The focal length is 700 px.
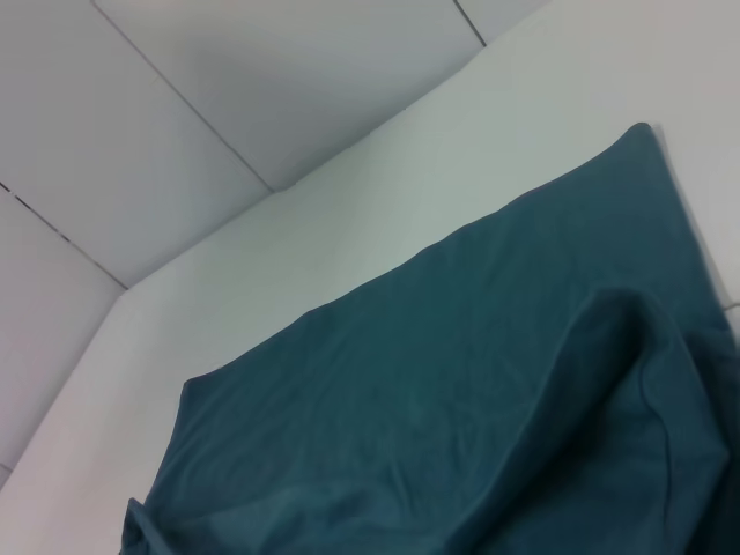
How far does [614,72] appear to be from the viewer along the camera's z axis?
637 millimetres

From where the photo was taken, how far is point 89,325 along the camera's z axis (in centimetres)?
122.1

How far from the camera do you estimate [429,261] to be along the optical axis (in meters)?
0.62

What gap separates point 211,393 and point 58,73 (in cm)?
55.6

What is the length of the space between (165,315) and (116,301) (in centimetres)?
29.2

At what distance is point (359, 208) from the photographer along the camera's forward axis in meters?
0.82

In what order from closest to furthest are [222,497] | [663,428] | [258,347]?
1. [663,428]
2. [222,497]
3. [258,347]

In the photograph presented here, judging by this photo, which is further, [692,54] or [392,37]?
[392,37]

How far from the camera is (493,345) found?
48.0 centimetres

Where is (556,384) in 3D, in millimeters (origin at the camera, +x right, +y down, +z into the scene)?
(88, 51, 343)

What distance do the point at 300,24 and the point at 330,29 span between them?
38mm

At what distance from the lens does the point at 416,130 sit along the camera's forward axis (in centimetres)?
86.2

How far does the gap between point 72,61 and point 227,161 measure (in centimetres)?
24.3

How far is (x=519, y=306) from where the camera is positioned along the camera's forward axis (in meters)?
0.49

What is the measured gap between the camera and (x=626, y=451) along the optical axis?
1.136 ft

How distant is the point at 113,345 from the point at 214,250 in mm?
218

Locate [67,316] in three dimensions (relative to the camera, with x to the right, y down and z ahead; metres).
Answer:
(-0.522, 0.060, 1.193)

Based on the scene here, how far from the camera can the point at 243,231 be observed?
1.05 m

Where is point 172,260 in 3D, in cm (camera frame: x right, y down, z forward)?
(-35.2, -3.5, 121.3)

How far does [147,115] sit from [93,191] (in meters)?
0.20

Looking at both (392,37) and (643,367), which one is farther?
(392,37)

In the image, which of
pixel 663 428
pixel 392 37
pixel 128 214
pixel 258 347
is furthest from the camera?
pixel 128 214

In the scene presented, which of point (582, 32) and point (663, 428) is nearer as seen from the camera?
point (663, 428)
